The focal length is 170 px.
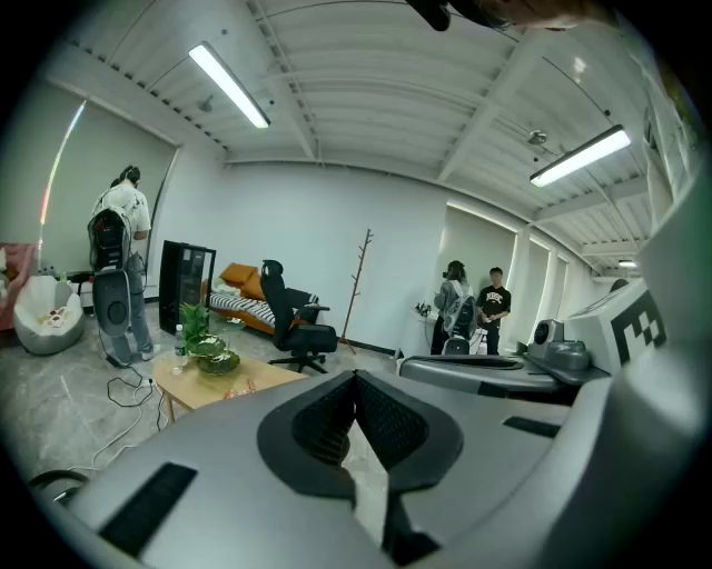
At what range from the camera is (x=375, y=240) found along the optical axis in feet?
7.746

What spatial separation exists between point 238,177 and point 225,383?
349.7 centimetres

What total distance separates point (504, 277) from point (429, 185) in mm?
1975

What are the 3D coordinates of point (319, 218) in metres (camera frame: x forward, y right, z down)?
(2.415, -0.512, -1.015)

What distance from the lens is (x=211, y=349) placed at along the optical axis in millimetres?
681

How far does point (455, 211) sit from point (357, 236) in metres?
1.606

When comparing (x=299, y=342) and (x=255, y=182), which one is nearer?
(x=299, y=342)

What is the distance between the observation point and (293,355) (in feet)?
6.128

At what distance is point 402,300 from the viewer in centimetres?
239.5

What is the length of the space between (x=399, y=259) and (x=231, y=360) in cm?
222.2

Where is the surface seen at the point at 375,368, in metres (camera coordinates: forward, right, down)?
(2.044, 0.282, 1.082)

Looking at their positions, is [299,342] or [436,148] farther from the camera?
[436,148]

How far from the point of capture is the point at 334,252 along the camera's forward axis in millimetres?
2435

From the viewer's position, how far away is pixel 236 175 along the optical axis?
249.6 centimetres

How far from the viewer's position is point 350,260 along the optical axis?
2419 millimetres

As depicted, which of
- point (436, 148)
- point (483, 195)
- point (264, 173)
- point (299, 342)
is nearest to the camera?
point (299, 342)

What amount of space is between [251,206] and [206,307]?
1.882 meters

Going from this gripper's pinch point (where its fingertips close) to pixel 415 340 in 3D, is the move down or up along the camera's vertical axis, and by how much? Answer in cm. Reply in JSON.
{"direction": "down", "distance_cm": 62.2}

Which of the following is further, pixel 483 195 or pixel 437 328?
pixel 483 195

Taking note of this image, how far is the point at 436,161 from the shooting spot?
6.357 feet

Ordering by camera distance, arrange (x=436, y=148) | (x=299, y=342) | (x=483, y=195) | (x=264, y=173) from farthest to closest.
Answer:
(x=264, y=173) → (x=483, y=195) → (x=436, y=148) → (x=299, y=342)

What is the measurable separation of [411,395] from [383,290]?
2.374 metres

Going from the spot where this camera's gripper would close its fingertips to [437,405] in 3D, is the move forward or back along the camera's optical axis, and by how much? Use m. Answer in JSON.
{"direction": "back", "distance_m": 0.052}

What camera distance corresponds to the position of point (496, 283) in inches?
81.37

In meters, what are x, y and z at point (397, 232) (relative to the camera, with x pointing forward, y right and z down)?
(2.327, 0.635, -0.761)

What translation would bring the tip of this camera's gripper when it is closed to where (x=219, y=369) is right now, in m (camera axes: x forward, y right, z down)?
(0.629, -0.760, 0.421)

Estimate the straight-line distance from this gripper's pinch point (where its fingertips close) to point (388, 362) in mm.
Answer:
2431
